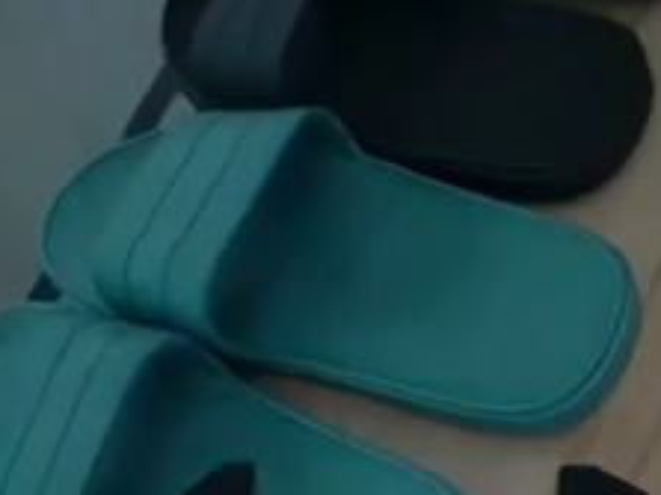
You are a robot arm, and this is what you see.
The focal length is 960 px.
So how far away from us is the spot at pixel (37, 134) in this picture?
2004 mm.
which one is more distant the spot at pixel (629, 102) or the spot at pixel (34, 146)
The spot at pixel (34, 146).
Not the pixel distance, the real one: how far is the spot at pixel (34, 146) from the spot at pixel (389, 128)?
1738 mm.
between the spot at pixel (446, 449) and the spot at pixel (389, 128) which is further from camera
The spot at pixel (389, 128).
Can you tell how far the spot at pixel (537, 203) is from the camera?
361 mm.
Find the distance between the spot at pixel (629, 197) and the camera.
348 mm.
